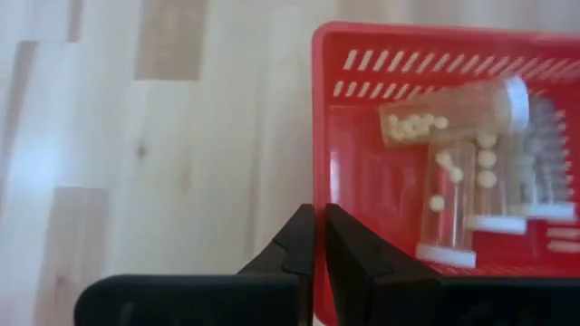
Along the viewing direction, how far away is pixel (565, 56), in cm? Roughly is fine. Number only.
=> 13
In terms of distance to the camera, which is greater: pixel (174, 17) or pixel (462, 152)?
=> pixel (174, 17)
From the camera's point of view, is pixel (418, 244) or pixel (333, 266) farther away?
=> pixel (418, 244)
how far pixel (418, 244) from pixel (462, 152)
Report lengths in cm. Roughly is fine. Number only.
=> 5
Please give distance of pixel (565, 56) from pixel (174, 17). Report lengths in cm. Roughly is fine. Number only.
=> 23
